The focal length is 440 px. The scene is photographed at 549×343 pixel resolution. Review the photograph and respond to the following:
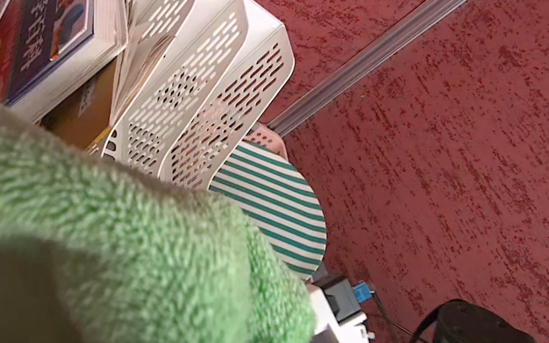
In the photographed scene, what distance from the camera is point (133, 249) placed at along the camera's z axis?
0.219 feet

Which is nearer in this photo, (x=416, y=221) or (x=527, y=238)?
(x=527, y=238)

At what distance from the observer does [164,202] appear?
72mm

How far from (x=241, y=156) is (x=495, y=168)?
424 millimetres

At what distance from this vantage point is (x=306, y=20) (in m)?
0.77

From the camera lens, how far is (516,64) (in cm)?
81.7

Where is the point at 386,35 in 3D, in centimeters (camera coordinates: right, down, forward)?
(21.5, -26.0, 91.3)

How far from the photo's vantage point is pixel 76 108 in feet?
1.26

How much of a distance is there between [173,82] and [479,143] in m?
0.55

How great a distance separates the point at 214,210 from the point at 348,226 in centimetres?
91.5

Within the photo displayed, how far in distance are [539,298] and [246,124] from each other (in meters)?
0.53

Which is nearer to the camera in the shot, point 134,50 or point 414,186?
point 134,50

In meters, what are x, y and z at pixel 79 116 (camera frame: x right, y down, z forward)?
(-0.175, -0.046, 0.370)

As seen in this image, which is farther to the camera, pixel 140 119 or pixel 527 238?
pixel 527 238

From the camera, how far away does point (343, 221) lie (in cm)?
98.5

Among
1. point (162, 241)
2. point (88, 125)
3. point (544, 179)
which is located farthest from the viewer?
point (544, 179)

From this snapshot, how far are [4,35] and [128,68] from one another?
0.609 feet

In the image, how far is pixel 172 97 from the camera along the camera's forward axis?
58.5cm

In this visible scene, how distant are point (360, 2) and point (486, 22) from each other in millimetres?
228

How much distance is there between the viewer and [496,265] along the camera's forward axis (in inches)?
32.70

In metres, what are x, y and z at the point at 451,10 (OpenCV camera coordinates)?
(0.321, -0.288, 0.870)

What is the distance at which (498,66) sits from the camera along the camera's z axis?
0.83 meters

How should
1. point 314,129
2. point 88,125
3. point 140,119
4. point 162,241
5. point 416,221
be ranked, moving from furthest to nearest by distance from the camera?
point 314,129, point 416,221, point 140,119, point 88,125, point 162,241
